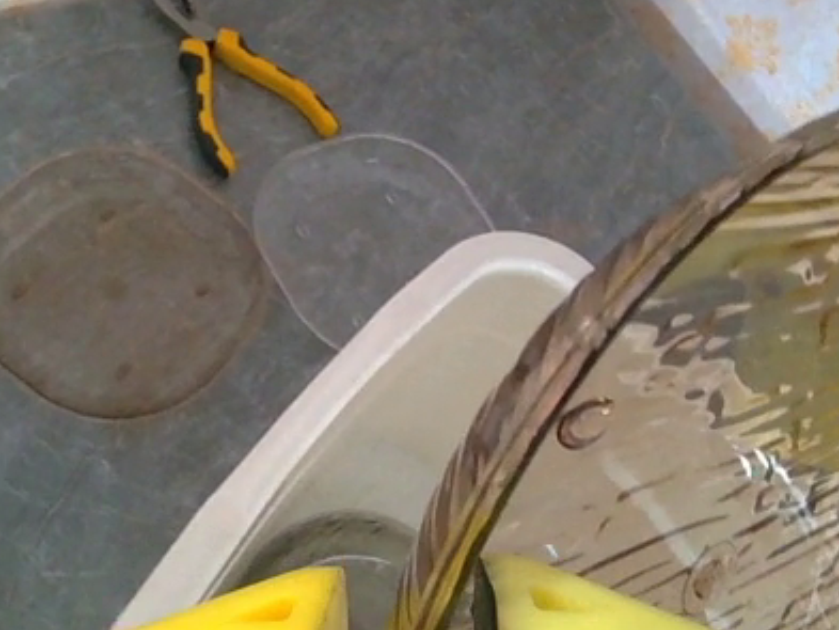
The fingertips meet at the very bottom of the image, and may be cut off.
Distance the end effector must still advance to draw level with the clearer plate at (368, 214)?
Around 41.3 centimeters.
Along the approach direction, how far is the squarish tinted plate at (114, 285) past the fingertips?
Around 32.2 centimeters.
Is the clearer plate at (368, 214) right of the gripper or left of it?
Left.
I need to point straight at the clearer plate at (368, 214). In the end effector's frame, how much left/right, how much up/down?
Left 2.7 centimeters / down 11.0 centimeters.
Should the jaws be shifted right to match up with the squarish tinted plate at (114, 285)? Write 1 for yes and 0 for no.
0
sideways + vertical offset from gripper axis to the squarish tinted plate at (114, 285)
Left 15.4 centimeters / down 11.5 centimeters.
